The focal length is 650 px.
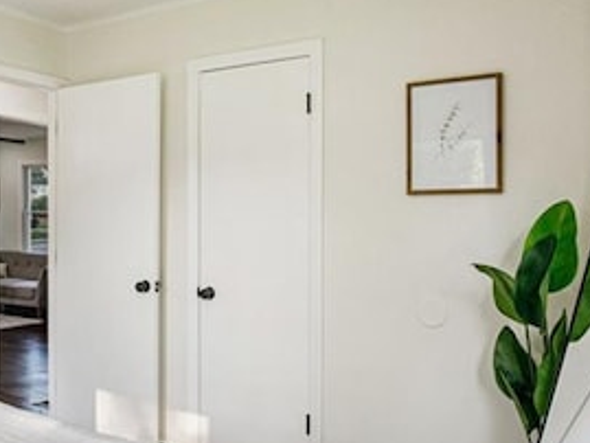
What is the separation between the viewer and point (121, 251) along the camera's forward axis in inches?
140

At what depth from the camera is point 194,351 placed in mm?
3415

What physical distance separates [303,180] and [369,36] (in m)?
0.72

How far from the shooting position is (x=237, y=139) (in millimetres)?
3329

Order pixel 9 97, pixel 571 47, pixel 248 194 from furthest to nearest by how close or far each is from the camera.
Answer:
pixel 9 97 → pixel 248 194 → pixel 571 47

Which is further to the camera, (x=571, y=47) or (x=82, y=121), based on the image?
(x=82, y=121)

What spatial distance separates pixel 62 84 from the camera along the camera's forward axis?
382 cm

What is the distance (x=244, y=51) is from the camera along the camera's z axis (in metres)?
3.31

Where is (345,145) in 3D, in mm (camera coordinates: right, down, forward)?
(206, -353, 3118)

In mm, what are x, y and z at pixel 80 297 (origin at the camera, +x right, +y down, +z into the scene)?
(-1275, 448, 3679)

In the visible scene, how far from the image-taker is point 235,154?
10.9 feet

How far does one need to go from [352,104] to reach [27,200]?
7.06 m

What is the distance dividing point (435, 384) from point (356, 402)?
0.37 meters

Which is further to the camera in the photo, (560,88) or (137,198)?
(137,198)

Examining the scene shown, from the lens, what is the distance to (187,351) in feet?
11.3

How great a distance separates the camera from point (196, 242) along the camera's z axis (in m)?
3.41

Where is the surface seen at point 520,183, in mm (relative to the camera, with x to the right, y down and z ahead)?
(863, -157, 2835)

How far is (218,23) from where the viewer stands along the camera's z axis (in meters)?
3.40

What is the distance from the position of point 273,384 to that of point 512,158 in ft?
4.88

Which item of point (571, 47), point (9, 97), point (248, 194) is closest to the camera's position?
point (571, 47)

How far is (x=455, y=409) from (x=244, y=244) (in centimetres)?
118

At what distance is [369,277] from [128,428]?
63.3 inches

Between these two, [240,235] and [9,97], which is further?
[9,97]
